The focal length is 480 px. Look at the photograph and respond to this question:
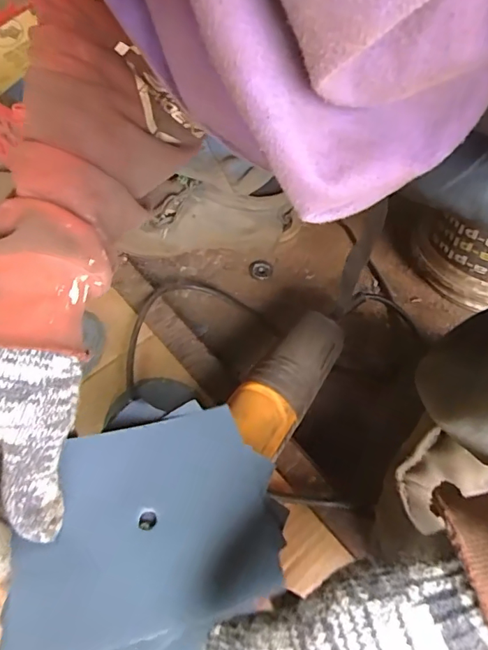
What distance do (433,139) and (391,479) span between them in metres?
0.317

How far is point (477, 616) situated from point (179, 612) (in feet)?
0.505

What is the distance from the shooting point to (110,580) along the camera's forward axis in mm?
290

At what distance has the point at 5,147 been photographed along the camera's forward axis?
2.177 feet

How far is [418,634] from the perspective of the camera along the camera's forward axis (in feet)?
0.734

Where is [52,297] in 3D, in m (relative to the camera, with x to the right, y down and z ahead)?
(-0.110, -0.017, 0.281)

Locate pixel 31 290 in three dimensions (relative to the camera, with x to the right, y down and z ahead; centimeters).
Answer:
(-12.0, -2.1, 27.6)

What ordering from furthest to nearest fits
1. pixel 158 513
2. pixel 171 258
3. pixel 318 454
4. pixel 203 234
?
pixel 171 258, pixel 203 234, pixel 318 454, pixel 158 513

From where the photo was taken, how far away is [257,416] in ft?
1.288

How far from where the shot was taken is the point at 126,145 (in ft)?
1.055

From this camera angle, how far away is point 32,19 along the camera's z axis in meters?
0.802

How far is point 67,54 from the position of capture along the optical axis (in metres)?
0.281

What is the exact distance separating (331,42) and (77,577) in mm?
293

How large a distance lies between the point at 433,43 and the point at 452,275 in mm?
460

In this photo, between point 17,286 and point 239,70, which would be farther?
point 17,286

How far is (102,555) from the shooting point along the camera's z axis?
11.67 inches

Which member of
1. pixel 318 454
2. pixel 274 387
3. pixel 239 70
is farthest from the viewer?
pixel 318 454

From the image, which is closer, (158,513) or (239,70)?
(239,70)

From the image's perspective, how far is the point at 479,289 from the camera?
52.2cm

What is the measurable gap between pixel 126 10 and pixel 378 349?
1.376 ft

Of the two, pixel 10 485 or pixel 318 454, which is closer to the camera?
pixel 10 485

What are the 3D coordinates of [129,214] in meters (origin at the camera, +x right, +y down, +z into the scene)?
(-0.081, -0.080, 0.340)

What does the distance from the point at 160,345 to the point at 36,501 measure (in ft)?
0.761
